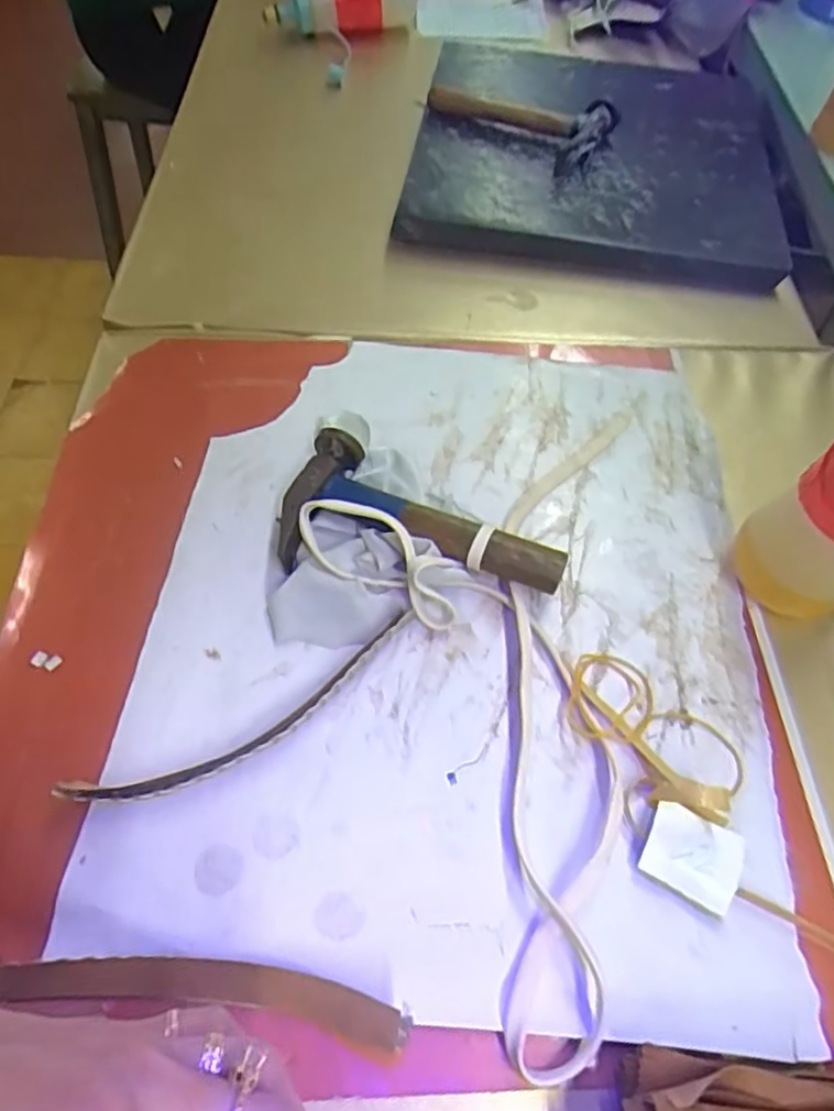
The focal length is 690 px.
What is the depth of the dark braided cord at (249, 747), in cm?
32.7
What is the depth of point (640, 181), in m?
0.598
